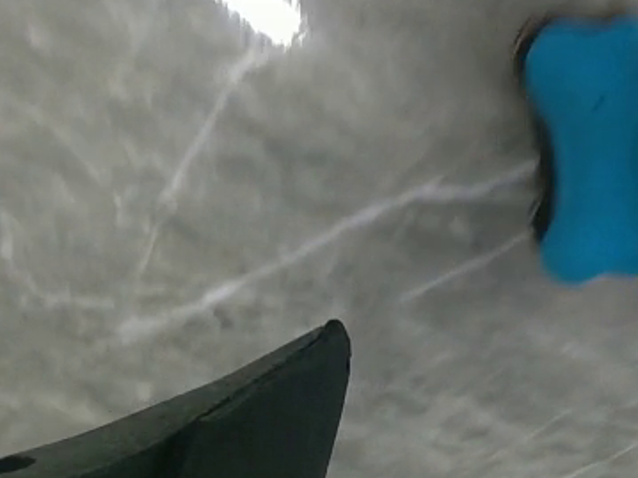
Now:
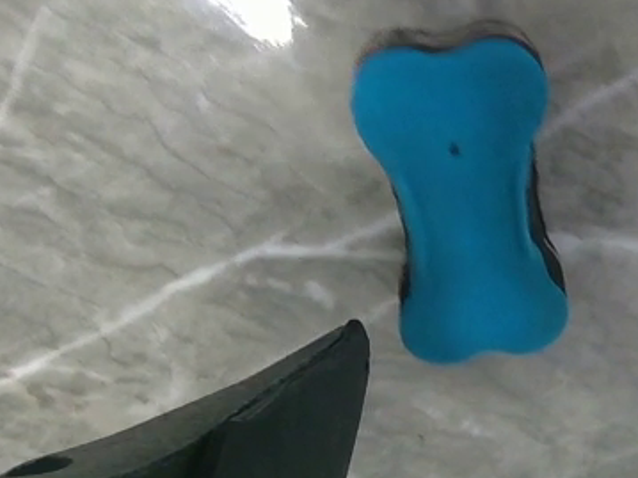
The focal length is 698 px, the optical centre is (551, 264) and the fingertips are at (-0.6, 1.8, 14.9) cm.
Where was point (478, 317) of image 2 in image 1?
[602, 244]
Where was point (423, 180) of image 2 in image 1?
[571, 131]
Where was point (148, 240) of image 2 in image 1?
[331, 183]
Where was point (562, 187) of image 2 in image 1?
out of view
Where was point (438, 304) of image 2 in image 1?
[571, 233]
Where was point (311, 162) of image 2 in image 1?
[469, 120]
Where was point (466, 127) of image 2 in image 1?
[609, 89]
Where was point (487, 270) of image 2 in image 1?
[613, 205]
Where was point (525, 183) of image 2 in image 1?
out of view
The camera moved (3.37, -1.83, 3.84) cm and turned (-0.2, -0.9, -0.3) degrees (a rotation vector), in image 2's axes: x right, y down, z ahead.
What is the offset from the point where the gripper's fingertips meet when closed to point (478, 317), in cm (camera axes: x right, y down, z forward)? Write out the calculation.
Same point in image 1: (602, 244)
Lens distortion: small
With the camera's turn undone = (602, 244) rotated by (0.2, 0.9, 0.3) degrees = (613, 242)
Shift in x = 613 − 478 = 135 px
Pixels from centre = 613 − 551 = 62 px
Depth = (focal length × move right − pixels from centre × move ahead) ÷ shift = (698 × 3.37 − 62 × 3.84) ÷ 135 = (2352.26 − 238.08) ÷ 135 = 2114.18 ÷ 135 = 15.7 cm
Right of the camera = (x − centre x) × depth ÷ focal length = (478 − 551) × 15.7 ÷ 698 = -1.6 cm
Down from the camera = (y − centre y) × depth ÷ focal length = (317 − 264) × 15.7 ÷ 698 = 1.2 cm
From the fingertips = (right, down, depth) − fingertips = (-1.6, 1.2, 15.7) − (-0.6, 1.8, 14.9) = (-1.0, -0.6, 0.8) cm
Would the fingertips close on that exact spot? maybe
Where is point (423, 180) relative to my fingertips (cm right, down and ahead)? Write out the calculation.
Same point in image 1: (571, 131)
Lens distortion: small
With the camera's turn undone = (571, 131) rotated by (0.2, 0.9, 0.3) degrees = (583, 129)
Shift in x = 583 − 423 = 160 px
Pixels from centre = 583 − 551 = 32 px
Depth = (focal length × move right − pixels from centre × move ahead) ÷ shift = (698 × 3.37 − 32 × 3.84) ÷ 160 = (2352.26 − 122.88) ÷ 160 = 2229.38 ÷ 160 = 13.9 cm
Right of the camera = (x − centre x) × depth ÷ focal length = (423 − 551) × 13.9 ÷ 698 = -2.5 cm
Down from the camera = (y − centre y) × depth ÷ focal length = (180 − 264) × 13.9 ÷ 698 = -1.7 cm
From the fingertips = (right, down, depth) − fingertips = (-2.5, -1.7, 13.9) − (-0.6, 1.8, 14.9) = (-1.9, -3.5, -1.0) cm
Would the fingertips close on that exact spot? no
